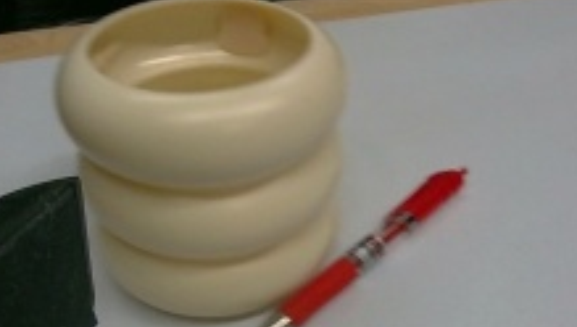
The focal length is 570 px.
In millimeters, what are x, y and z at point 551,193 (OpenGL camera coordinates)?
(137, -16, -291)

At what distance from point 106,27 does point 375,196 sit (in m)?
0.149

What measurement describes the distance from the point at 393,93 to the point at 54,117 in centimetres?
21.1

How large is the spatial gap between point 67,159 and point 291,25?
0.160 m

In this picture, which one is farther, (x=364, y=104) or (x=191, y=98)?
(x=364, y=104)

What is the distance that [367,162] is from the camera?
0.312 meters

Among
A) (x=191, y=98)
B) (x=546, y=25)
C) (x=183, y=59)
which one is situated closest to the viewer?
(x=191, y=98)

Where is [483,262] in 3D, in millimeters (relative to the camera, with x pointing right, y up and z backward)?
(88, -45, -253)

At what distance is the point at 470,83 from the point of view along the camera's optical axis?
1.251 feet

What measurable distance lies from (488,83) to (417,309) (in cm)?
20.4

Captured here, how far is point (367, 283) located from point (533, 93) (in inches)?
8.04

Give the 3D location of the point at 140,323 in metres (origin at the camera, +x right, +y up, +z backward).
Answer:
(-0.059, -0.064, -0.230)

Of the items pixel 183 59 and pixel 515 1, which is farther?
pixel 515 1

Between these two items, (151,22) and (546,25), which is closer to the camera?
(151,22)

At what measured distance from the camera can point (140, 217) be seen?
7.78 inches

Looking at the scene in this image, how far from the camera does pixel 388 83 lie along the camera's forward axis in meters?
0.381

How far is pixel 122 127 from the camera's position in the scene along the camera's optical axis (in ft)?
0.585

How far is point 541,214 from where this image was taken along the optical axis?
0.278m

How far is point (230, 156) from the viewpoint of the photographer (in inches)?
7.10

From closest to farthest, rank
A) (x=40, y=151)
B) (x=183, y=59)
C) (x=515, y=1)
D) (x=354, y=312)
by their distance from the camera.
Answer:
(x=354, y=312), (x=183, y=59), (x=40, y=151), (x=515, y=1)

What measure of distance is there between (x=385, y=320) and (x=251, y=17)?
5.42 inches

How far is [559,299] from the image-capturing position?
0.237 meters

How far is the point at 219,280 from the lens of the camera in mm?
213
